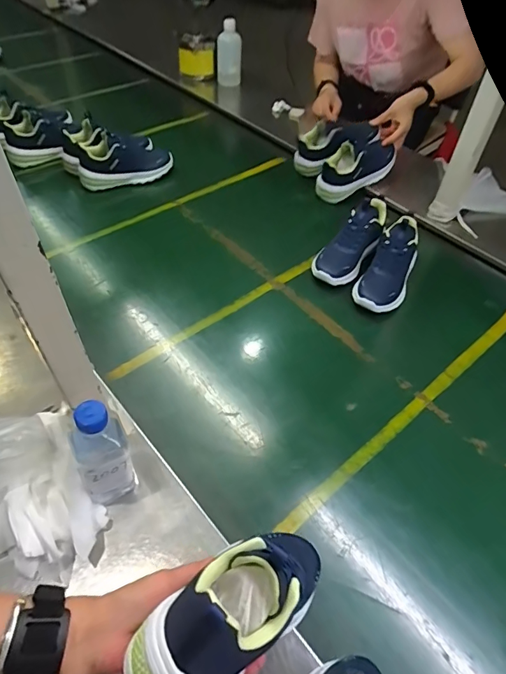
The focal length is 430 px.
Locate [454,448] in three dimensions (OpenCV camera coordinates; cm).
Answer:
(29.4, 16.4, 63.0)

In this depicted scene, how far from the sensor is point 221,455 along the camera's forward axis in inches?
24.42

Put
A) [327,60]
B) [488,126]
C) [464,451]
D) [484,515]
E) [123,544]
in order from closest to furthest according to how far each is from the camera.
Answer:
[123,544] < [484,515] < [464,451] < [488,126] < [327,60]

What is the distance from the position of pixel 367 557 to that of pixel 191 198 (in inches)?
30.95

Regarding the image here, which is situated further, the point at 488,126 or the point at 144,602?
the point at 488,126

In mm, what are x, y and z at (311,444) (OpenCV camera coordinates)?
(88, 160, 640)

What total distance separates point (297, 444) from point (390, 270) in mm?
367

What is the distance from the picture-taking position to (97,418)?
439 mm

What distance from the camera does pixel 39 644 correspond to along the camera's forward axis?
0.30 meters

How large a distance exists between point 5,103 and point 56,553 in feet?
3.37

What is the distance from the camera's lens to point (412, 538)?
21.87 inches

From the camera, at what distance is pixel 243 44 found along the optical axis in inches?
53.99

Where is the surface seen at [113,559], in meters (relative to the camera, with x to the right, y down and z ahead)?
(-0.163, 0.258, 0.501)

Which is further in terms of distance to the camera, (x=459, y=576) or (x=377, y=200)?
(x=377, y=200)

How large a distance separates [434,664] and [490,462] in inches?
10.71

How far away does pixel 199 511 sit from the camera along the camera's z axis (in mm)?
542

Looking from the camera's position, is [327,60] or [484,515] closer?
[484,515]

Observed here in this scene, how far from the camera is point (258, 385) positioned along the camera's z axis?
26.79 inches

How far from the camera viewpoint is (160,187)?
103.9 cm

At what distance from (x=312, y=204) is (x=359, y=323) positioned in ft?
1.19

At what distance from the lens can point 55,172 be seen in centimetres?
105.5

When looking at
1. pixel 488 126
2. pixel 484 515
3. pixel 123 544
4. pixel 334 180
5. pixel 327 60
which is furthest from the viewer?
pixel 327 60

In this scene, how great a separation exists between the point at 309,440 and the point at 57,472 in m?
0.34
